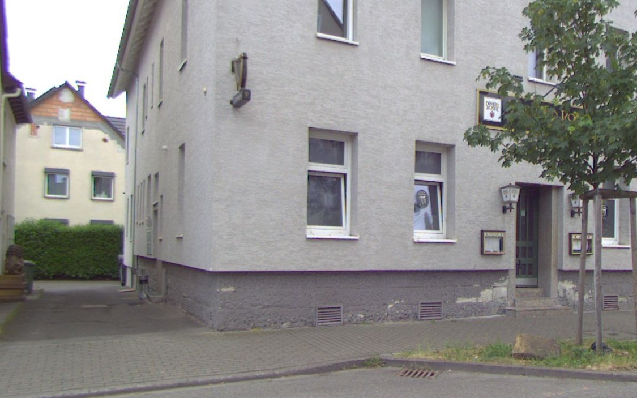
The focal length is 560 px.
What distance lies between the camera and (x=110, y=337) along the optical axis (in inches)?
334

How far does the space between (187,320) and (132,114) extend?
1466cm

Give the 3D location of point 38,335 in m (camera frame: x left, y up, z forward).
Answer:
(4.31, -2.06, 9.06)

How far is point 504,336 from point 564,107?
11.4ft

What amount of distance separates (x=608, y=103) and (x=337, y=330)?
17.3 feet

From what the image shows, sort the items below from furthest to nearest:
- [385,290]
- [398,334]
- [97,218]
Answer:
[97,218]
[385,290]
[398,334]

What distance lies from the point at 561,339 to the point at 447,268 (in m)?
3.16

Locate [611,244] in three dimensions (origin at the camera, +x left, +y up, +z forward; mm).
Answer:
(-6896, -1001, 12447)

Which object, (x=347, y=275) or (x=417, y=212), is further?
(x=417, y=212)

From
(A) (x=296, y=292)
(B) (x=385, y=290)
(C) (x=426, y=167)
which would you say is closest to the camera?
(A) (x=296, y=292)

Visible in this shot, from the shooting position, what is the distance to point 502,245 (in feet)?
36.9

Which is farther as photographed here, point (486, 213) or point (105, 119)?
point (105, 119)

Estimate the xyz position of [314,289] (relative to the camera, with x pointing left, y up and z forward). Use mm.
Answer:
(52, -1517, 9741)

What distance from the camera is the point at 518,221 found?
41.9 feet

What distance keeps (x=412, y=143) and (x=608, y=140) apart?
4455 millimetres

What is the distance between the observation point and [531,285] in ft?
39.3

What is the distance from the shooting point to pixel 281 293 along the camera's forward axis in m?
9.50

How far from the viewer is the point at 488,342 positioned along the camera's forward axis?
308 inches

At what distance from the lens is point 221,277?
919 cm

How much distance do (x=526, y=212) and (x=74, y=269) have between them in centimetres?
2825

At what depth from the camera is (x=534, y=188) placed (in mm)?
12331

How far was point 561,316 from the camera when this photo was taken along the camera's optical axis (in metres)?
10.7
